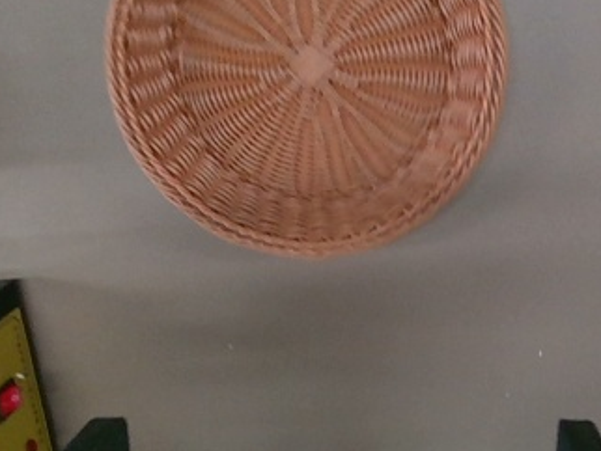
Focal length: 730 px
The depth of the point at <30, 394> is 0.663 m.
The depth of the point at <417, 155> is 0.575 m.
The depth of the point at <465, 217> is 0.601 m.
